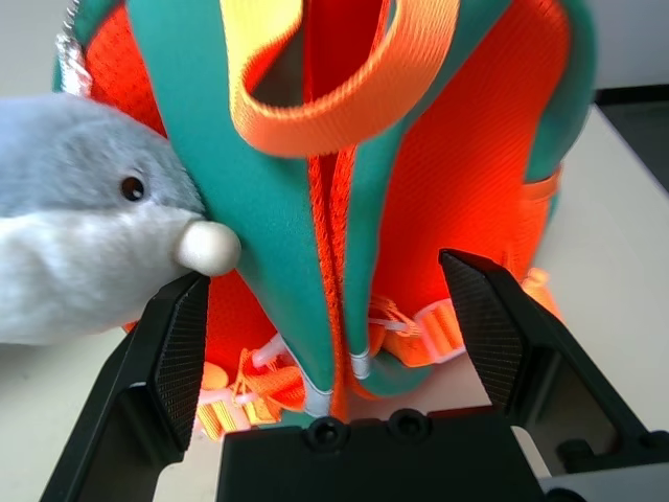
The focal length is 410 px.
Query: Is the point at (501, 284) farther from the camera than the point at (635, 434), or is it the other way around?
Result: point at (501, 284)
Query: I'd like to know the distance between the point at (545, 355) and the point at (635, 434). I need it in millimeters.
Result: 22
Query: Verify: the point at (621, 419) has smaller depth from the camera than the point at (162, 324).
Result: yep
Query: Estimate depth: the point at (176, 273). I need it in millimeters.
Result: 124
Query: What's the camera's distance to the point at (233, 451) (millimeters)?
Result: 64
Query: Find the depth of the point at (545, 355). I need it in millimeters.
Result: 88
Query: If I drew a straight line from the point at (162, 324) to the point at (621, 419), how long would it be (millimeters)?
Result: 95
